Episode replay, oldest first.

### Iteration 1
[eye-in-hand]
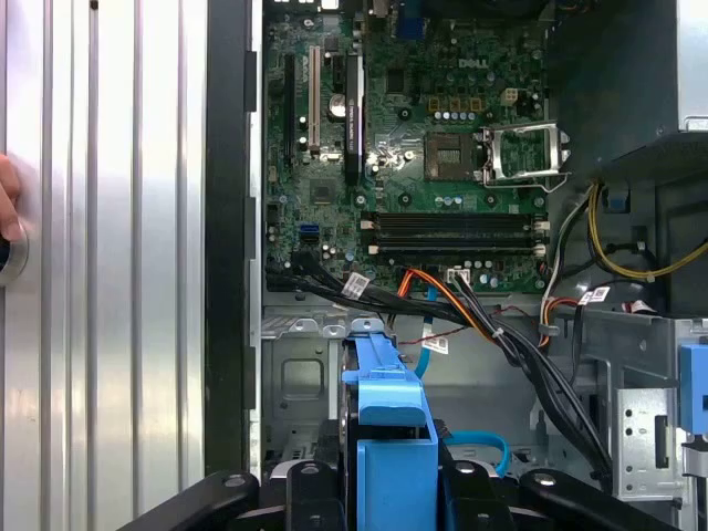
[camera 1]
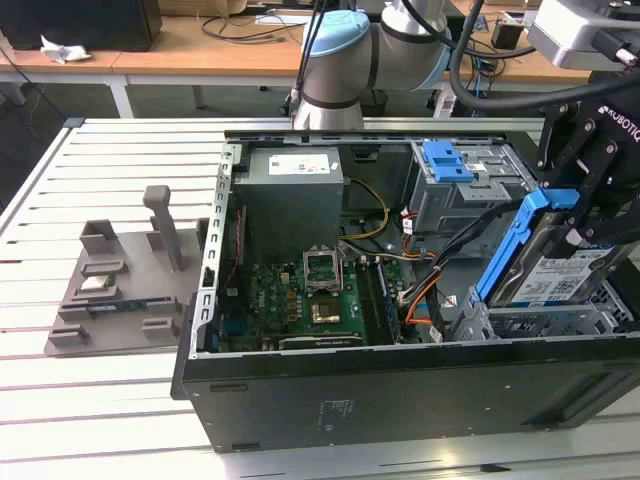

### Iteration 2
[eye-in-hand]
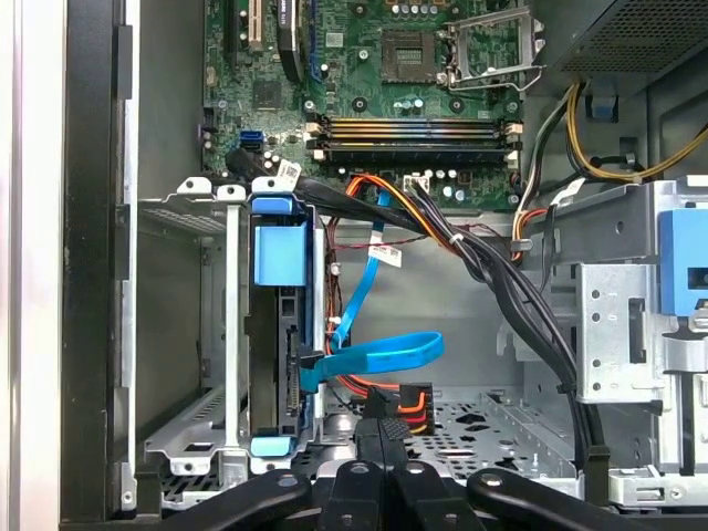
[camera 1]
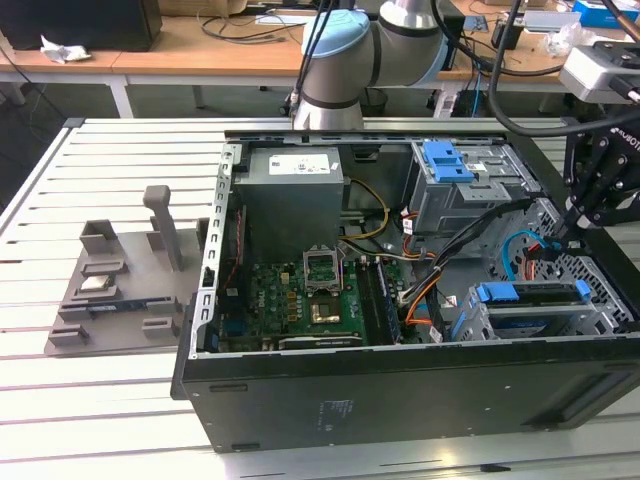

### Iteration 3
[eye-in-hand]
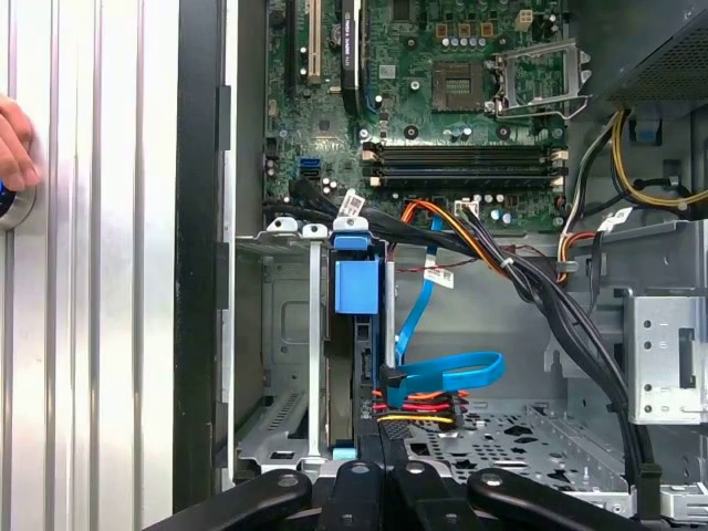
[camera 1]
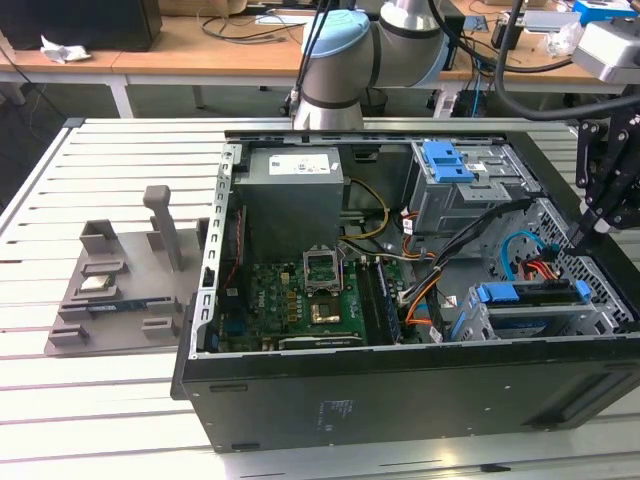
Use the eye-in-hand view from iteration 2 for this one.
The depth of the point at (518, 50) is 329 millimeters.
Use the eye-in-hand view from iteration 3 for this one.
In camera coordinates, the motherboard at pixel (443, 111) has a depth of 357 millimeters.
